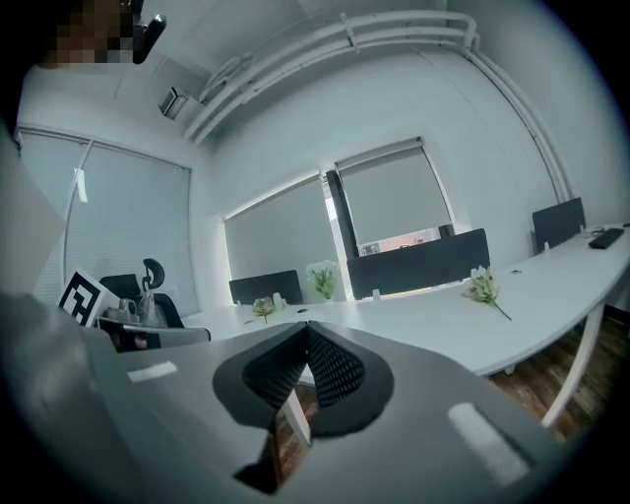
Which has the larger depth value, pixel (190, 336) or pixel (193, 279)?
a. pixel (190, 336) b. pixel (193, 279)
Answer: b
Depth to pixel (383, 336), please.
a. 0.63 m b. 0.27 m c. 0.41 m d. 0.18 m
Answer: c
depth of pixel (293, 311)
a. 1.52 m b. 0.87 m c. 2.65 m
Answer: b
